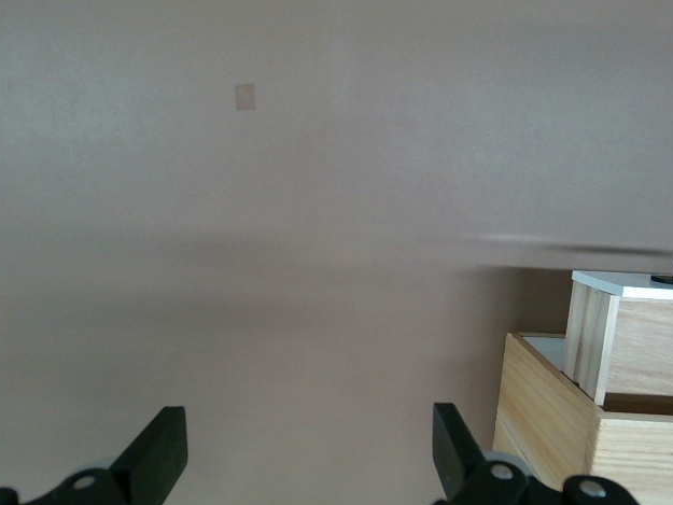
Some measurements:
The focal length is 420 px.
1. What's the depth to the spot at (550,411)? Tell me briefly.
Around 16.2 inches.
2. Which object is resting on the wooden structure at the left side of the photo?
The wooden structure is at the right side of the photo, not the left, and a small dark object is partly visible on top of it.
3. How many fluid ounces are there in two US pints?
32 US fluid ounces
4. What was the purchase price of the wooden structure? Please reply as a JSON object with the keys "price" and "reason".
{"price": null, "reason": "The purchase price cannot be determined from the photo."}
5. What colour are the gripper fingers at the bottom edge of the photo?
The gripper fingers are black.
